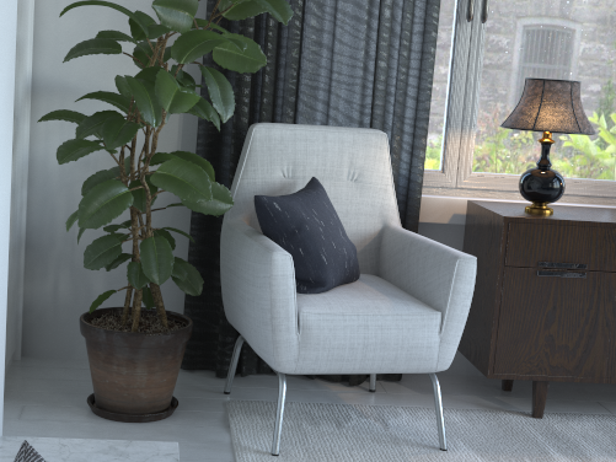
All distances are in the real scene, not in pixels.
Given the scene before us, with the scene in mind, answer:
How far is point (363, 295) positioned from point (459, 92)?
3.13 ft

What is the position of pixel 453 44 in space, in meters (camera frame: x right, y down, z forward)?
(0.47, -0.60, 3.55)

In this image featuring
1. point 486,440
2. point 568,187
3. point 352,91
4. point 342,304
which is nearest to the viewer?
point 342,304

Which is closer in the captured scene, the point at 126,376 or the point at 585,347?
the point at 126,376

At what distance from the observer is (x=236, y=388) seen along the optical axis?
3354 mm

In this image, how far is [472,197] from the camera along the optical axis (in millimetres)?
3622

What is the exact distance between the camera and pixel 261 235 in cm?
295

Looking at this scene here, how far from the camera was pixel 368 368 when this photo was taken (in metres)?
2.85

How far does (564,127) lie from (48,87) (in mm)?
1575

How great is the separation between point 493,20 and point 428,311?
1.17 meters

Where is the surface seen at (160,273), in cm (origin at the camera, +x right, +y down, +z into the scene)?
(-38, 11, 280)

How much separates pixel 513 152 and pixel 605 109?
0.34 metres

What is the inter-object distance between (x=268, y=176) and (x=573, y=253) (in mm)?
912

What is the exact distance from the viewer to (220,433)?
294cm

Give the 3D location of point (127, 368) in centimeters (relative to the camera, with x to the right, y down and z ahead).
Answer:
(-49, 37, 292)

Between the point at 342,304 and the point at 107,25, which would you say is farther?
the point at 107,25

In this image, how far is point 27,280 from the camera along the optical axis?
3481 millimetres

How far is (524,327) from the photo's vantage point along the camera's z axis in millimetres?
3204

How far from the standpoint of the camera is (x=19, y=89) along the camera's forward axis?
3.14 m

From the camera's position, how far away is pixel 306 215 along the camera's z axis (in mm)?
2947

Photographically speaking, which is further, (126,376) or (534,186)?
(534,186)

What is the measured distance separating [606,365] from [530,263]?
15.5 inches

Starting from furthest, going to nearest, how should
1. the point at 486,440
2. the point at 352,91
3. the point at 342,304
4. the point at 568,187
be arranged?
the point at 568,187 > the point at 352,91 > the point at 486,440 > the point at 342,304
